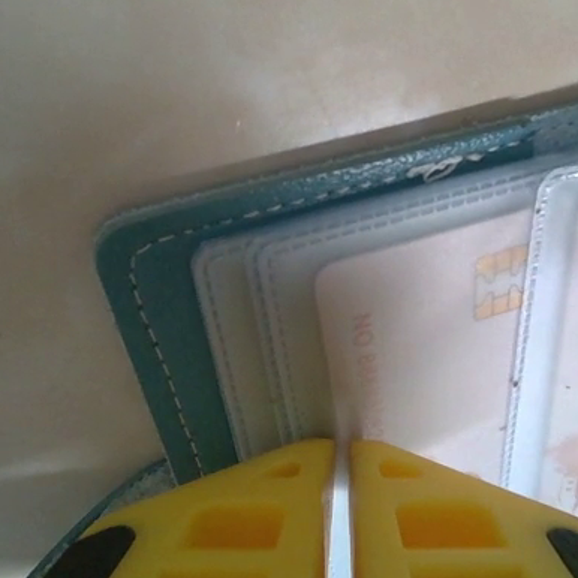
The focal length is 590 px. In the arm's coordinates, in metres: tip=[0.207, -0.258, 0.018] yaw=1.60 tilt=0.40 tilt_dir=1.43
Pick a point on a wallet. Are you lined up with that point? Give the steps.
Wallet: pixel (243, 285)
Where the gripper would land: (324, 437)
Error right in the picture ≈ -0.013 m
Error up in the picture ≈ 0.037 m
Picture right, in the arm's axes = (cos(yaw), sin(yaw)) = (cos(1.60), sin(1.60)) = (-0.029, 1.000)
Picture up, in the arm's axes = (-sin(yaw), cos(yaw)) = (-1.000, -0.029)
Move = error right × picture right + error up × picture up = -0.013 × (-0.029, 1.000) + 0.037 × (-1.000, -0.029) = (-0.037, -0.014) m
Target = tip + move = (0.207, -0.258) + (-0.037, -0.014) = (0.170, -0.272) m
Distance to move = √((-0.037)² + (-0.014)²) = 0.040 m
Lined up (within 0.02 m)? 0.040 ≥ 0.02, so no
